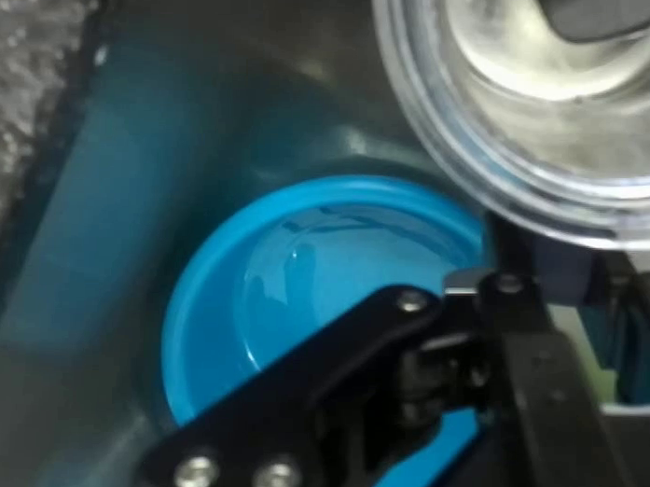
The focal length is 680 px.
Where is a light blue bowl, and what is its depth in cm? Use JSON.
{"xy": [346, 234], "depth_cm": 24.4}
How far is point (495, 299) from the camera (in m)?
0.123
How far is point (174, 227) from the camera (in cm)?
21.3
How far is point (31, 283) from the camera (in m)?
0.119
